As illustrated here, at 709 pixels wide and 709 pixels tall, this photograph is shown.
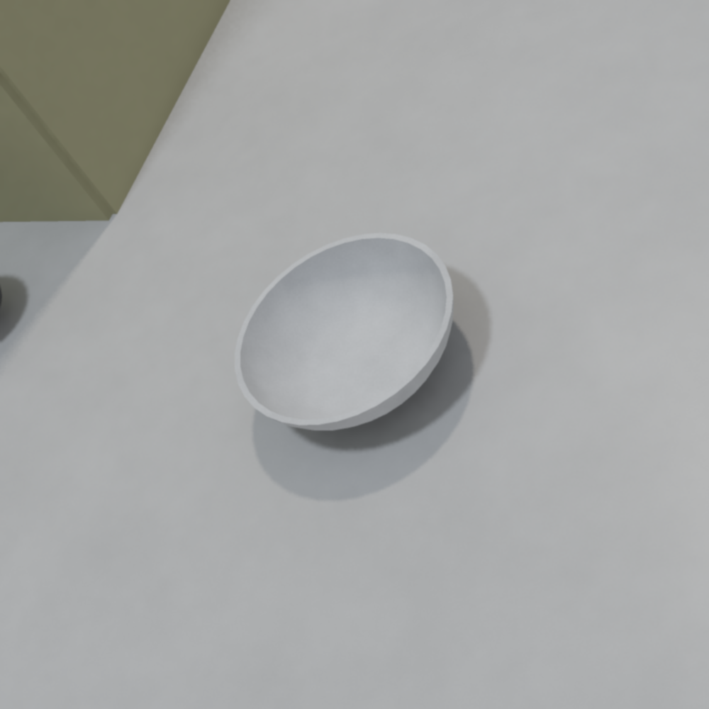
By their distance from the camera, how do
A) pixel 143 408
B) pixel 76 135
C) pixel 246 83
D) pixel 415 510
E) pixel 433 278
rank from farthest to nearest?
pixel 246 83 → pixel 76 135 → pixel 143 408 → pixel 433 278 → pixel 415 510

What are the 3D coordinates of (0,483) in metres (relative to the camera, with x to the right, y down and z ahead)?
(-0.181, 0.066, 0.786)

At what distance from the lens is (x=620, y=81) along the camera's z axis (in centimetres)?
77.3

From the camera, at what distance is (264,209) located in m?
0.829

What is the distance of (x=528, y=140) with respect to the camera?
2.544 ft

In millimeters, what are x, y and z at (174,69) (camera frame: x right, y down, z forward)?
(-108, -171, 922)

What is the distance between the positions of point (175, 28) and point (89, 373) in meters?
0.236

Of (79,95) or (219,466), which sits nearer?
(219,466)

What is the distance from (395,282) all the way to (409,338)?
0.102 ft

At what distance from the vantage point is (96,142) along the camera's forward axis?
2.836 feet

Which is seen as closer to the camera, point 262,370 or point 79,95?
point 262,370

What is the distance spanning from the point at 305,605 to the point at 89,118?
1.106 feet

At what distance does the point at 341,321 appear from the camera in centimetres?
74.6

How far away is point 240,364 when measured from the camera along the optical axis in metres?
0.718

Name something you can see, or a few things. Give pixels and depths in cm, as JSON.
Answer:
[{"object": "bowl", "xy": [346, 332], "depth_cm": 74.1}]

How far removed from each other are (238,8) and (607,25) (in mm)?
260

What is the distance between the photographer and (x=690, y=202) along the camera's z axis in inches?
27.77

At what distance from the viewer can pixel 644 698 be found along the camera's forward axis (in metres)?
0.568
